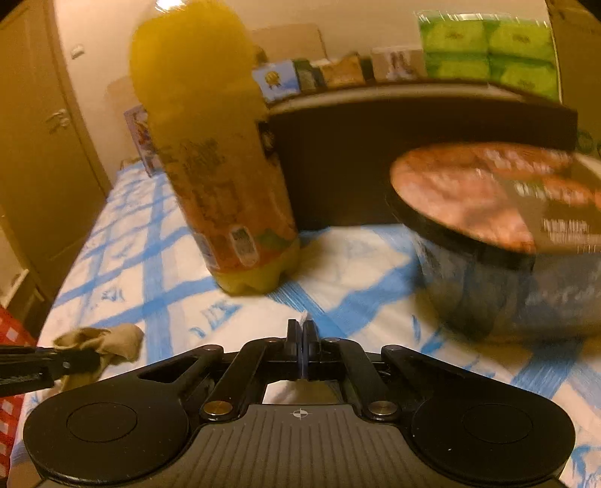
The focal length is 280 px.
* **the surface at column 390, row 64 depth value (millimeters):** 473
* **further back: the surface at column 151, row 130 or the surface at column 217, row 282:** surface at column 217, row 282
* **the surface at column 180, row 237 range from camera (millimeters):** 338
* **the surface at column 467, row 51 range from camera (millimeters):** 329
